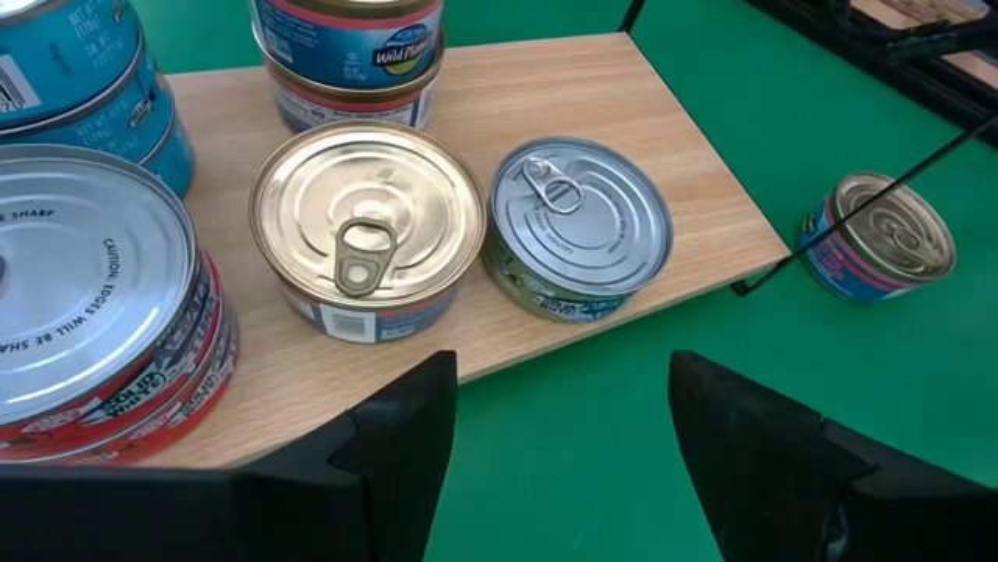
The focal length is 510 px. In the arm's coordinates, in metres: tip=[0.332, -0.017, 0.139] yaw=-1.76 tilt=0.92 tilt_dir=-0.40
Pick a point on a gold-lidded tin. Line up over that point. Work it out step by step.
Gold-lidded tin: at (367, 227)
Where the gripper would land: (441, 489)
Gap right in the picture: about -0.047 m
Gap up in the picture: about 0.076 m
Picture right, in the arm's axes = (cos(yaw), sin(yaw)) = (cos(-1.76), sin(-1.76)) = (-0.188, -0.982)
Picture up, in the arm's axes = (-sin(yaw), cos(yaw)) = (0.982, -0.188)
Move = gap right * picture right + gap up * picture up = -0.047 * (-0.188, -0.982) + 0.076 * (0.982, -0.188) = (0.083, 0.032) m
Target = tip + move = (0.332, -0.017) + (0.083, 0.032) = (0.415, 0.015) m
Length of the move = sqrt(0.083^2 + 0.032^2) = 0.089 m
Lined up to begin with (within 0.02 m)? 0.089 >= 0.02, so no
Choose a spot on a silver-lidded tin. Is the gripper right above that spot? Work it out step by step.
Silver-lidded tin: at (580, 227)
Where the gripper would land: (441, 489)
Gap right in the picture: about 0.043 m
Gap up in the picture: about 0.099 m
Picture right, in the arm's axes = (cos(yaw), sin(yaw)) = (cos(-1.76), sin(-1.76)) = (-0.188, -0.982)
Picture up, in the arm's axes = (-sin(yaw), cos(yaw)) = (0.982, -0.188)
Move = gap right * picture right + gap up * picture up = 0.043 * (-0.188, -0.982) + 0.099 * (0.982, -0.188) = (0.089, -0.061) m
Target = tip + move = (0.332, -0.017) + (0.089, -0.061) = (0.421, -0.078) m
Length of the move = sqrt(0.089^2 + (-0.061)^2) = 0.108 m
Lined up (within 0.02 m)? 0.108 >= 0.02, so no
